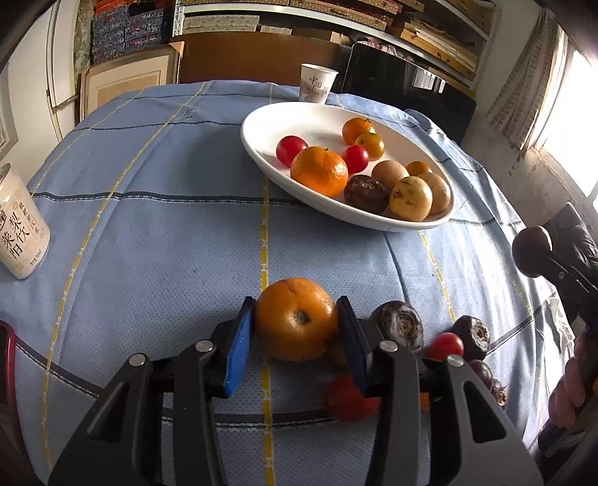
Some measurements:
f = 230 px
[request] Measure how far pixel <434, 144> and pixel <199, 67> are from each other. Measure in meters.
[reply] 1.137
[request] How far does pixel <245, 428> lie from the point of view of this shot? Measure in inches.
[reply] 3.6
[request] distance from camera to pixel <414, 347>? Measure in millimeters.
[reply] 117
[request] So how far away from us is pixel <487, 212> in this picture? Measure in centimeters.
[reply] 27.2
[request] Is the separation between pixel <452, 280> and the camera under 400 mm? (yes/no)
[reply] Yes
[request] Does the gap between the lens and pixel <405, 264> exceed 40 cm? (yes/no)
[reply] No
